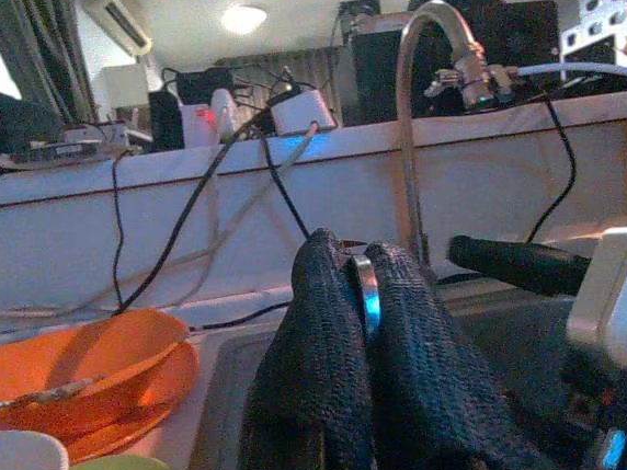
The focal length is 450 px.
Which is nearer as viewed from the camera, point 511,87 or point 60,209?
point 511,87

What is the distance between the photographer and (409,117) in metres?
0.537

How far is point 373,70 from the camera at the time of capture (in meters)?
0.663

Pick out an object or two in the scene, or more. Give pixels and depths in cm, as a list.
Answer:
- faucet (405, 99): 52.7 cm

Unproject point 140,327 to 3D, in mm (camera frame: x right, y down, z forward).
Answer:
(-187, 100, 476)

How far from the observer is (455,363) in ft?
0.201

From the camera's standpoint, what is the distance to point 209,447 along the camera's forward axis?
33.6 centimetres

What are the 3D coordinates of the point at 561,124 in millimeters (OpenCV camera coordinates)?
(341, -152, 595)

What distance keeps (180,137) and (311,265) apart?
0.583 metres

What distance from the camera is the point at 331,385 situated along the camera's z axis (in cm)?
5.8

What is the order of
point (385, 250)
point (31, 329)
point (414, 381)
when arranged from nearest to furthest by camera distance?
point (414, 381), point (385, 250), point (31, 329)

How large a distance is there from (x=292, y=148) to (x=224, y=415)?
1.043ft

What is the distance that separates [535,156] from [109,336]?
1.942ft

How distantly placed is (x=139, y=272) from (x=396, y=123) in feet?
1.250

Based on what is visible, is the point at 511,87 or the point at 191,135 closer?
the point at 511,87

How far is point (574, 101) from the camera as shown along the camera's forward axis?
58.7 centimetres

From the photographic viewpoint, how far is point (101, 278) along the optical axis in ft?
1.848

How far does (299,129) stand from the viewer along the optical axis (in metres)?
0.540
